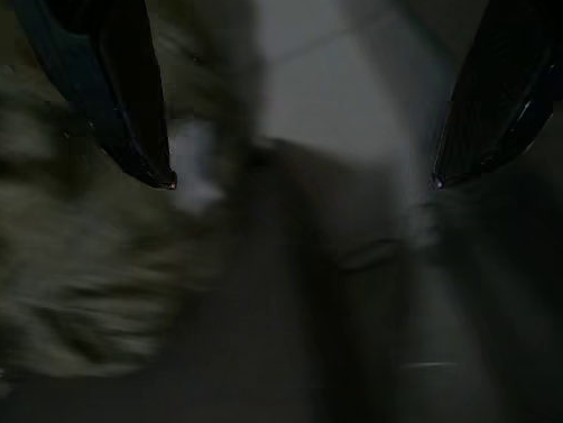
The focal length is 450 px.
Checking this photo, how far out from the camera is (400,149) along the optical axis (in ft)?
2.612

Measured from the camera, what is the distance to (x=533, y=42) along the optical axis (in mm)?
77

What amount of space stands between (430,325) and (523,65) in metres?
0.758

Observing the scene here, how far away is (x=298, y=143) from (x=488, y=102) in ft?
2.502

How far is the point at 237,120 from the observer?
2.557 ft

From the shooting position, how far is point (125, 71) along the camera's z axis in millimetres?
78

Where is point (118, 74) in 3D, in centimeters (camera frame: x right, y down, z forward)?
(-2.8, -2.3, 7.6)

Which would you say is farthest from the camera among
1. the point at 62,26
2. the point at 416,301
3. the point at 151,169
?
the point at 416,301

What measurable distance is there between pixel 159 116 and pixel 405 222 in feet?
2.506

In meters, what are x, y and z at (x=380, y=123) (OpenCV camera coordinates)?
(0.178, -0.156, 0.822)

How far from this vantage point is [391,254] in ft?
2.677

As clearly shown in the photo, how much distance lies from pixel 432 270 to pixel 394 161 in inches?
8.43

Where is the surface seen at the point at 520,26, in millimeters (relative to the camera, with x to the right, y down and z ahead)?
(42, -32, 81)

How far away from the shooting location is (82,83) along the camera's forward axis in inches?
2.93

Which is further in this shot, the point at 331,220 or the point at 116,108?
the point at 331,220

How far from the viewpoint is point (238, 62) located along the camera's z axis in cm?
75.2

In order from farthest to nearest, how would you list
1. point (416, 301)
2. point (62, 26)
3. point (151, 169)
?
point (416, 301) > point (151, 169) > point (62, 26)

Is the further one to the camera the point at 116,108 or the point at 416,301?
the point at 416,301

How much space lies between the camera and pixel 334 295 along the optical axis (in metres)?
0.810

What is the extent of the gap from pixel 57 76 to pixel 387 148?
0.805m

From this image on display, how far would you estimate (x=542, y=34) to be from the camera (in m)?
0.075

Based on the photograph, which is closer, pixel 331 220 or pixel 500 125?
pixel 500 125

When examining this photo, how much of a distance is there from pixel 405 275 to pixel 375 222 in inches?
4.50
